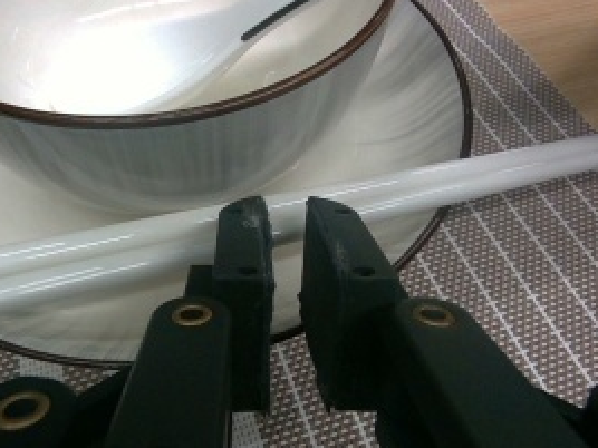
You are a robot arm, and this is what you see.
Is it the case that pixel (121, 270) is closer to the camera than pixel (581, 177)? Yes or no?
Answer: yes
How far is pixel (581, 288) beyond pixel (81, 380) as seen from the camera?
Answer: 4.5 centimeters
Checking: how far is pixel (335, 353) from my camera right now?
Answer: 7.6 centimeters
